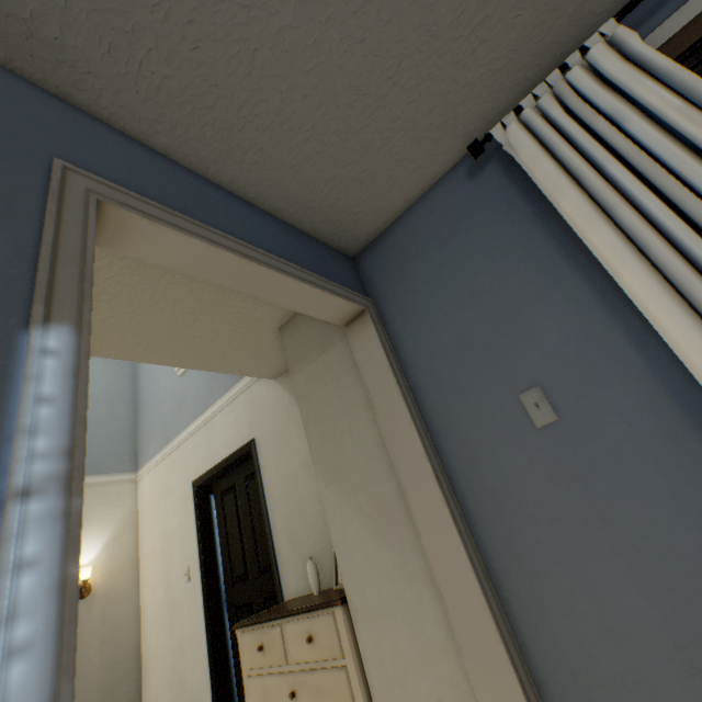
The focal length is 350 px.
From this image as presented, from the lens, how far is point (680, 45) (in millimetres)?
1138

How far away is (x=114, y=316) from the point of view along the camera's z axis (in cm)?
179

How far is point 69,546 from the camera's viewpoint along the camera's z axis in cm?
52

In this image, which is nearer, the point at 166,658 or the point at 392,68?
the point at 392,68

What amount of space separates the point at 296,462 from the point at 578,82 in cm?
252

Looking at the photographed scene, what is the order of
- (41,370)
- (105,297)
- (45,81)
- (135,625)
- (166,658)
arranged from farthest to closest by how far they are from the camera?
(135,625), (166,658), (105,297), (45,81), (41,370)

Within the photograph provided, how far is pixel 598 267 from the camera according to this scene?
3.89ft

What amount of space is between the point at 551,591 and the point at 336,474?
3.25 ft

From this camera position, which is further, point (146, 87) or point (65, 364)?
point (146, 87)

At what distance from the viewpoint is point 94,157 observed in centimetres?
99

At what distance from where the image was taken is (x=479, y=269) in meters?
1.46

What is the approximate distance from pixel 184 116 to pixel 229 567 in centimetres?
344

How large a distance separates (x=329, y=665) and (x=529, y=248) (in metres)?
2.00

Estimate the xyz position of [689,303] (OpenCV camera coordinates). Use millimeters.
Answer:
(862, -122, 895)

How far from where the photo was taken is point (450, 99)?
136 centimetres

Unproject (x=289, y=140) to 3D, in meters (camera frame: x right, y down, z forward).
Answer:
(-0.23, -0.79, 1.31)

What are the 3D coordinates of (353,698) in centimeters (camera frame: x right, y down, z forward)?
(1, 148, 149)

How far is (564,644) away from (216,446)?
3.00 metres

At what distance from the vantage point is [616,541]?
40.9 inches

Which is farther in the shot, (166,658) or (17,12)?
(166,658)

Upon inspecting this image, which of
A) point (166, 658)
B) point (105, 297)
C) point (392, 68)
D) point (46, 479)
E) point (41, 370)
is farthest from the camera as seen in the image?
point (166, 658)

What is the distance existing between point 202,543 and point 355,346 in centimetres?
274

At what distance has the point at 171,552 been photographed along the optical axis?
360 centimetres
